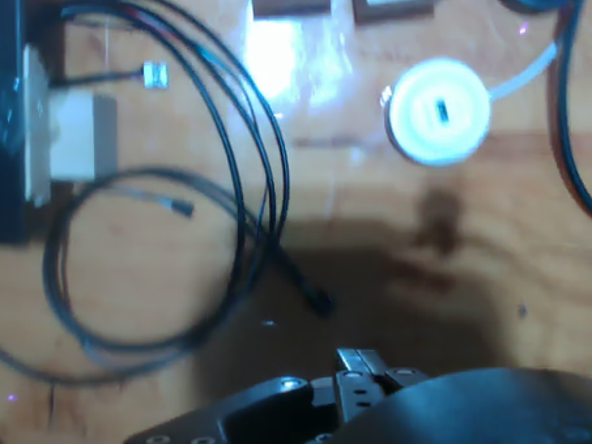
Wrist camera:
Operator: Checking: how far is pixel (x=263, y=270) from my camera right now?
Robot: ~394 mm
Operator: Measure the straight-line distance from pixel (x=245, y=188) to pixel (x=114, y=438).
Robot: ~197 mm
Operator: Would you say pixel (x=89, y=15) lies more than 800 mm from where the camera is?
Robot: no
Operator: Work out how far pixel (x=114, y=438) is from the camera's viewpoint.
Robot: ~404 mm
Operator: What is the depth value of pixel (x=245, y=188)?
Robot: ~386 mm
Operator: Pixel (x=89, y=15) and pixel (x=217, y=46): distance?
Robot: ~83 mm
Operator: Checking: how far is pixel (x=180, y=124) from my camera right now?
Robot: ~380 mm
